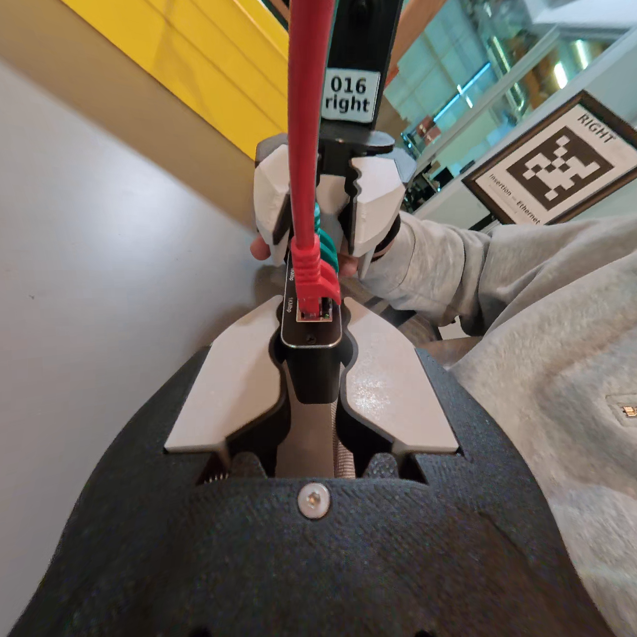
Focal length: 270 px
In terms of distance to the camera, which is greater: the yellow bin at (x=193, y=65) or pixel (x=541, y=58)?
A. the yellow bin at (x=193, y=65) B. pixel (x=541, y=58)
B
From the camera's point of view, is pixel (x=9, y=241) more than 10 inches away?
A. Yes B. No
B
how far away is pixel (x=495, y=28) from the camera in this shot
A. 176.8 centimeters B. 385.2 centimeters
B
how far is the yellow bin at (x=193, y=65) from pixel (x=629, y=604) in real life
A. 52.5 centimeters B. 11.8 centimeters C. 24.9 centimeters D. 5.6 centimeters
A
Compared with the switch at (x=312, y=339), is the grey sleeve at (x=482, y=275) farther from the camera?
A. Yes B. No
A
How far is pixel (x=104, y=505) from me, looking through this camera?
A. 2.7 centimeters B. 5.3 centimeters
B
